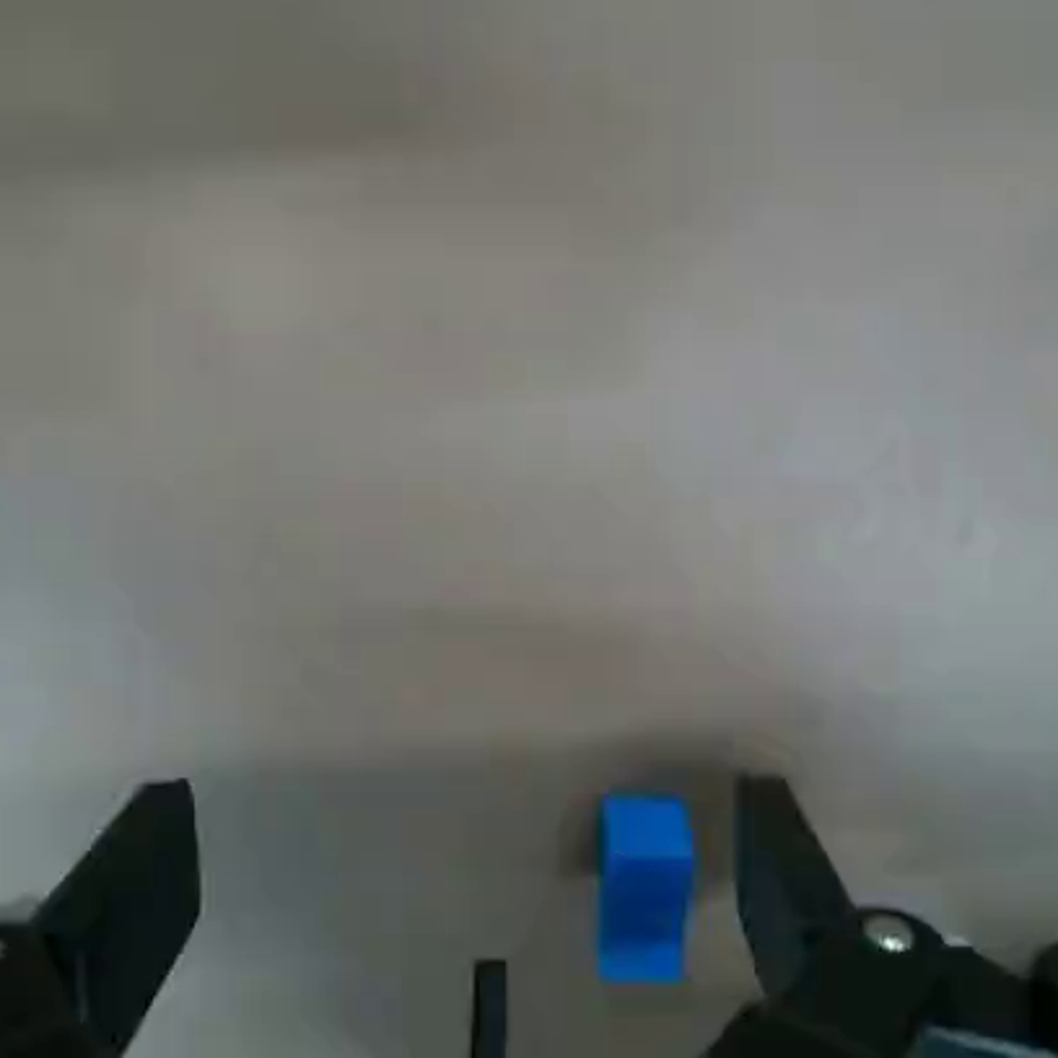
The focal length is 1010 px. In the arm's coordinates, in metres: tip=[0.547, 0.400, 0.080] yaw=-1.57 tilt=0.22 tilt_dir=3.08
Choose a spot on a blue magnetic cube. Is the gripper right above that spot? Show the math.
Blue magnetic cube: at (644, 831)
Going straight down, the gripper lands at: (496, 577)
Gap right in the image ≈ 0.033 m
Gap up in the image ≈ -0.055 m
Image right, in the arm's axes = (cos(yaw), sin(yaw)) = (cos(-1.57), sin(-1.57)) = (0.001, -1.000)
Image up, in the arm's axes = (-sin(yaw), cos(yaw)) = (1.000, 0.001)
Move = gap right · image right + gap up · image up = 0.033 · (0.001, -1.000) + (-0.055) · (1.000, 0.001) = (-0.055, -0.033) m
Goal = tip + move = (0.547, 0.400) + (-0.055, -0.033) = (0.492, 0.367) m
Length of the move = √((-0.055)² + (-0.033)²) = 0.064 m
Lined up (within 0.02 m)? 0.064 ≥ 0.02, so no
